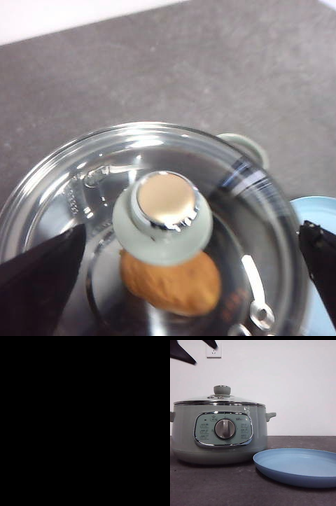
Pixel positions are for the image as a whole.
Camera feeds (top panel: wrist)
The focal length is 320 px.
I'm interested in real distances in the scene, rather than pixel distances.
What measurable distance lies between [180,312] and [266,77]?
49.3 cm

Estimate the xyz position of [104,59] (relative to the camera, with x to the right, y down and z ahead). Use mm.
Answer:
(-117, -203, 606)

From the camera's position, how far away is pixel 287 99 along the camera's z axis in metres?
0.583

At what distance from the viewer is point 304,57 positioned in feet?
2.207

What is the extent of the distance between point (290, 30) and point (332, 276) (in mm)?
764

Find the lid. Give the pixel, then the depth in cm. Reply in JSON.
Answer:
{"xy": [70, 189], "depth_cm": 29.2}

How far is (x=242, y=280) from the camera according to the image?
0.936 ft

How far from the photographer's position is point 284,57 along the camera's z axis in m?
0.665

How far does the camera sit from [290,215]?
0.283 meters

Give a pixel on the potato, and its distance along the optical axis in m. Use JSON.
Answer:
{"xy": [172, 283], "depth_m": 0.265}

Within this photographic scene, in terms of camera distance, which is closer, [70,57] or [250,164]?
[250,164]

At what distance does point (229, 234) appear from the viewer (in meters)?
0.315

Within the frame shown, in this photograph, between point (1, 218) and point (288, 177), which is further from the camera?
point (288, 177)

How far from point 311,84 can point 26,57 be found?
1.763 ft

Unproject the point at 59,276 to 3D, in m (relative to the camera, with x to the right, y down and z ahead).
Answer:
(-0.036, 0.037, 0.112)

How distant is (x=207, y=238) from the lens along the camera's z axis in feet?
0.744

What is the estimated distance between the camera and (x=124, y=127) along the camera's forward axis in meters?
0.322

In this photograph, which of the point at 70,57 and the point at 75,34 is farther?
the point at 75,34

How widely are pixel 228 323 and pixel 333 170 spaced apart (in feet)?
1.097
